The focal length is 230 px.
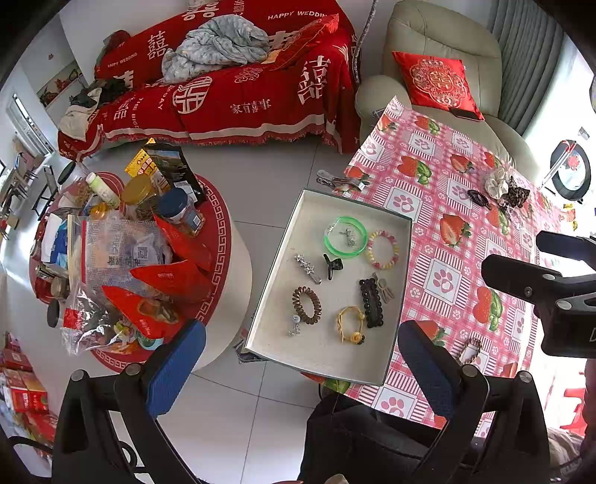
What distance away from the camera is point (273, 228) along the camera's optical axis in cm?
103.8

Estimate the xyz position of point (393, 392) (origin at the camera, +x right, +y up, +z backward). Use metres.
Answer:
(0.148, -0.220, -0.298)

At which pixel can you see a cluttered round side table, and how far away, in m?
[220,238], 0.652 m

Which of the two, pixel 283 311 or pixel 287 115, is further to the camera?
pixel 287 115

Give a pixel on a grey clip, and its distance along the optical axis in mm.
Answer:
(384,289), 359 mm

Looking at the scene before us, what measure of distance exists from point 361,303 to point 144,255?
0.539 meters

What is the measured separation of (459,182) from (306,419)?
3.094ft

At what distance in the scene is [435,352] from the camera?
78mm

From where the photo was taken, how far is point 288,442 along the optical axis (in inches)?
27.03

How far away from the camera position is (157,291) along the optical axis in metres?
0.497

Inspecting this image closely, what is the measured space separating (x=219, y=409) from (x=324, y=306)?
2.555 ft

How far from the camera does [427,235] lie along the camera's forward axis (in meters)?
0.404

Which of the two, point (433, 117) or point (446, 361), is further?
point (433, 117)

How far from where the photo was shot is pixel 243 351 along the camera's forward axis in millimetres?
318

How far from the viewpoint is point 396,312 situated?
1.092 feet

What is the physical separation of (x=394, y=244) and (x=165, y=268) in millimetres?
450

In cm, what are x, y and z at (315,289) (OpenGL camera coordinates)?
(2.4, -5.6, -36.3)

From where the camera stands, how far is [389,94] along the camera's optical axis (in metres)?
0.734

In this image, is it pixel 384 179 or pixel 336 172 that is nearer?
pixel 384 179
